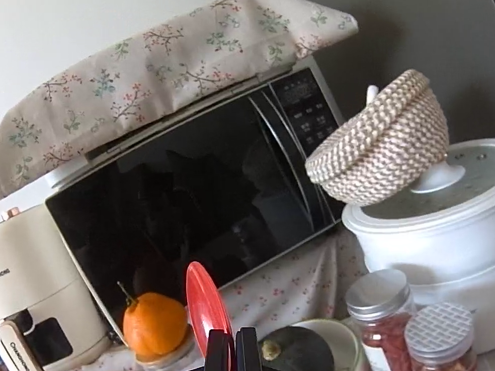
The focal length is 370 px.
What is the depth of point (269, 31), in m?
0.482
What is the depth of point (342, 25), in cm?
46.2
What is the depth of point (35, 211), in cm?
57.2
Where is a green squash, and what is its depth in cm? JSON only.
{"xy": [298, 352], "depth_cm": 34.5}
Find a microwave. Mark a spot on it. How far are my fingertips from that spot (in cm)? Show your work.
Where the fingertips would meet: pixel (233, 338), depth ≈ 12.9 cm
Microwave: pixel (214, 187), depth ≈ 53.4 cm
Forward = object depth − fingertip depth = 53.4 − 12.9 = 40.5 cm
Right of the fingertips ≈ -2.6 cm
Down from the fingertips ≈ -10.9 cm
Total distance = √(forward² + right² + down²) = √(40.5² + (-2.6)² + (-10.9)²) = 42.0 cm
